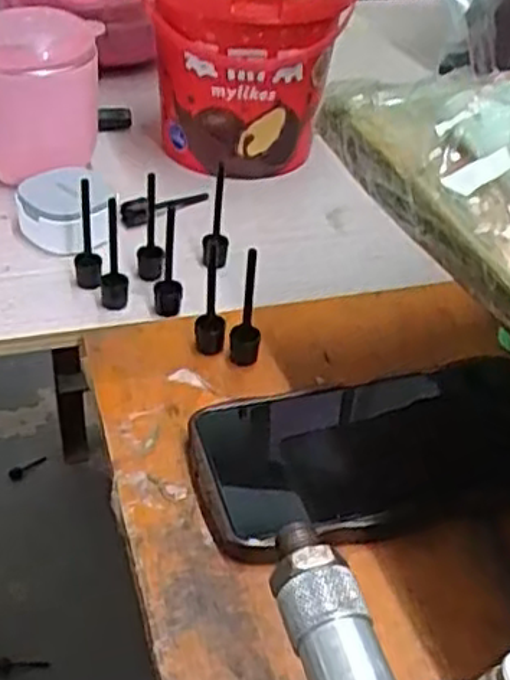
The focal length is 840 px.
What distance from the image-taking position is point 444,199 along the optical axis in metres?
0.292

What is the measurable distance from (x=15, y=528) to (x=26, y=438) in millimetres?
159

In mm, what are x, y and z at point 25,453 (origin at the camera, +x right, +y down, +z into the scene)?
(-354, 174, 1294)

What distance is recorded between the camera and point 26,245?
0.489 metres

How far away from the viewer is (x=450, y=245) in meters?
0.284

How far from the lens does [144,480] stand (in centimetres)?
35.6

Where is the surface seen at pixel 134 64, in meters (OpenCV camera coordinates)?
(-0.098, -0.225, 0.680)

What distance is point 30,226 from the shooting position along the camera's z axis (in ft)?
1.583

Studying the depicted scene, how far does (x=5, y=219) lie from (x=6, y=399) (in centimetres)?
91.6

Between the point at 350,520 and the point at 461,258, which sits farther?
the point at 350,520

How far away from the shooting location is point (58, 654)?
104.4 cm

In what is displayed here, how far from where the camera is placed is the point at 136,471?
359mm

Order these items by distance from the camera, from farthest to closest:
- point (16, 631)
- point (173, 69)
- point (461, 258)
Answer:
1. point (16, 631)
2. point (173, 69)
3. point (461, 258)

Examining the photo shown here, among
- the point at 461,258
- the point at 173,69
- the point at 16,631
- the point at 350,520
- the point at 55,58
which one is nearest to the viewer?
the point at 461,258

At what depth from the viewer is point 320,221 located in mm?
532

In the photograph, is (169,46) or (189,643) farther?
(169,46)

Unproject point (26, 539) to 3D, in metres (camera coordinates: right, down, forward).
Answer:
(-0.320, 0.279, 1.180)

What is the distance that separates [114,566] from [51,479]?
21.2cm

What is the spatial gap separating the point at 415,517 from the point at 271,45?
301 mm

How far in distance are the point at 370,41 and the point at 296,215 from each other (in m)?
0.332

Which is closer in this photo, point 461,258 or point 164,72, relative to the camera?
point 461,258

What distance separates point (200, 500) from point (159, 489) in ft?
0.063

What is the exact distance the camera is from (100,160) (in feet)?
1.753
